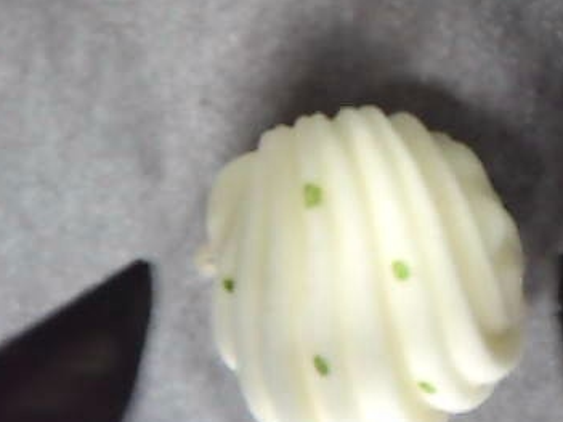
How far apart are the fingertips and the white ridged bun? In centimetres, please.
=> 2.1 cm
